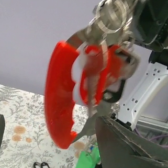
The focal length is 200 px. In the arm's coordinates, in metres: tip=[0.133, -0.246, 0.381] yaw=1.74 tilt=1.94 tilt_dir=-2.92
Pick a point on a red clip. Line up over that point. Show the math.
Red clip: at (60, 92)
Where the gripper would land: (48, 119)
Gap right in the image ≈ 0.006 m
Gap up in the image ≈ 0.005 m
Image right, in the arm's axes = (cos(yaw), sin(yaw)) = (cos(1.74), sin(1.74)) = (-0.168, 0.986)
Image up, in the arm's axes = (-sin(yaw), cos(yaw)) = (-0.986, -0.168)
Move = gap right × image right + gap up × image up = 0.006 × (-0.168, 0.986) + 0.005 × (-0.986, -0.168) = (-0.006, 0.005) m
New position = tip + move = (0.133, -0.246) + (-0.006, 0.005) = (0.127, -0.241) m
Distance to move = √((-0.006)² + 0.005²) = 0.008 m
Lined up to begin with (within 0.02 m)? 0.008 < 0.02, so yes
